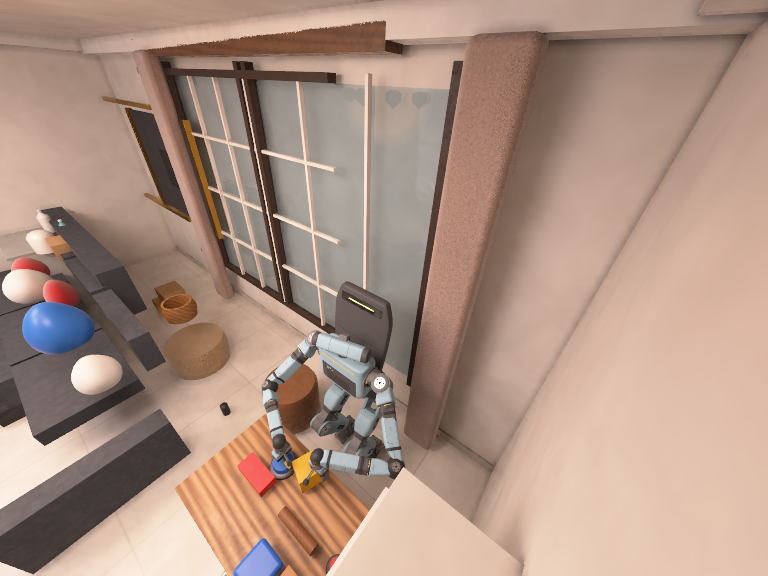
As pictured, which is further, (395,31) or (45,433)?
(45,433)

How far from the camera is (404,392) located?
2.748m

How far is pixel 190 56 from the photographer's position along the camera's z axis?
233.0 centimetres

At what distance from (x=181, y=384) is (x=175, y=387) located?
0.055 m

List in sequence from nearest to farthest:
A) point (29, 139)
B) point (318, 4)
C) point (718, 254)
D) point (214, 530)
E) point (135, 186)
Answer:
1. point (718, 254)
2. point (318, 4)
3. point (214, 530)
4. point (29, 139)
5. point (135, 186)

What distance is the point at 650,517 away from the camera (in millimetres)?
290

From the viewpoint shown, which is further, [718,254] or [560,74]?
[560,74]

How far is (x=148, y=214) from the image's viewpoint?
4.746m

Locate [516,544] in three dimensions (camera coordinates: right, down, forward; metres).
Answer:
(0.330, 0.639, 0.711)

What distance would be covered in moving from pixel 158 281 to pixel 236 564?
4446 mm

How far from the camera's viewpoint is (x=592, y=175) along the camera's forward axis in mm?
1187

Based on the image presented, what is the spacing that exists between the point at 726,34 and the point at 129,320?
3639mm

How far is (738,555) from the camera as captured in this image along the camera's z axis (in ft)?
0.626

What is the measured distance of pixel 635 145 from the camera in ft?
3.517

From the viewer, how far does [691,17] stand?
78.0 centimetres

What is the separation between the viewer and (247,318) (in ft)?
12.693

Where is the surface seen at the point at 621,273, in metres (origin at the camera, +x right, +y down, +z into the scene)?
(0.837, -0.051, 1.006)

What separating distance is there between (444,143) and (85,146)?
520.0 cm

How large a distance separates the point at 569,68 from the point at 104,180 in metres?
5.756

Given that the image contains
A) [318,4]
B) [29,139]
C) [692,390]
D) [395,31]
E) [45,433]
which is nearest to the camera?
[692,390]

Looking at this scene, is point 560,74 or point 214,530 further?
point 214,530

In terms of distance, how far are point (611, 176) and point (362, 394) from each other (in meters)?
1.644

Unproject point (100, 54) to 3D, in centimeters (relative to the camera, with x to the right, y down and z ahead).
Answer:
(-348.9, -287.4, 351.1)
